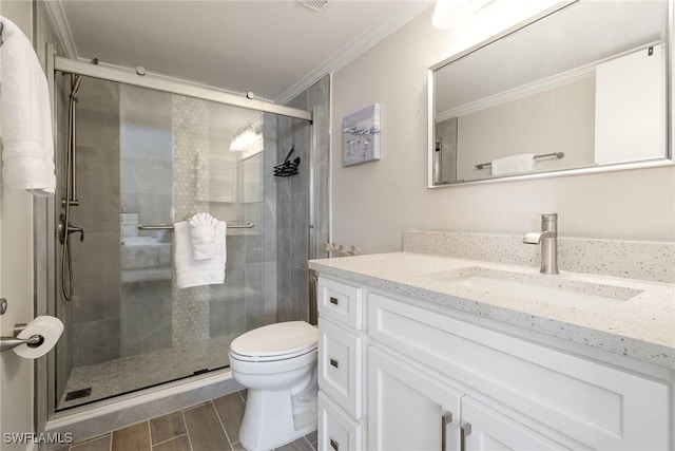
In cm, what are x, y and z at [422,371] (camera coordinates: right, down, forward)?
(22, 37, 77)

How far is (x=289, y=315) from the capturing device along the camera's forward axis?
2551 millimetres

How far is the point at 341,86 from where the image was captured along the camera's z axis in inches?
80.3

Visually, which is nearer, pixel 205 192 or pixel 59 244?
pixel 59 244

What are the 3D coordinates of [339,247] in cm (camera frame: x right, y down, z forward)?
(1, 15, 196)

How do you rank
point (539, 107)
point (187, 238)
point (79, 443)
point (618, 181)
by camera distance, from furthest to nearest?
point (187, 238) > point (79, 443) > point (539, 107) > point (618, 181)

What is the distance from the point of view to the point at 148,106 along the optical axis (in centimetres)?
209

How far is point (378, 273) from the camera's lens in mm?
945

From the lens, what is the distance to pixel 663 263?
2.63ft

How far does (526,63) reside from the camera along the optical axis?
1123mm

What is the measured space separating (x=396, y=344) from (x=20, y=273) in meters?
1.42

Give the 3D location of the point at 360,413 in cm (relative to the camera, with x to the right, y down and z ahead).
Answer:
(7, 61, 96)

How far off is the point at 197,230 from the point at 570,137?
197cm

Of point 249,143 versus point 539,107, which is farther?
point 249,143

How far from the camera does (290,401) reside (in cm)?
149

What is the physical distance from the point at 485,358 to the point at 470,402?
0.11 meters

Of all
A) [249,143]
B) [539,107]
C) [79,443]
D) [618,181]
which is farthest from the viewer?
[249,143]

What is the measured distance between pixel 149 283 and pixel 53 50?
146 centimetres

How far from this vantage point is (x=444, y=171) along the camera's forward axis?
1389 millimetres

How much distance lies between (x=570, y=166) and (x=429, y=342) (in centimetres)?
78

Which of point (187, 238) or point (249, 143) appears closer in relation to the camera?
point (187, 238)

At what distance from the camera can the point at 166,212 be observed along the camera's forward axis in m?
2.10

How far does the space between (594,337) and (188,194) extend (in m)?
2.29
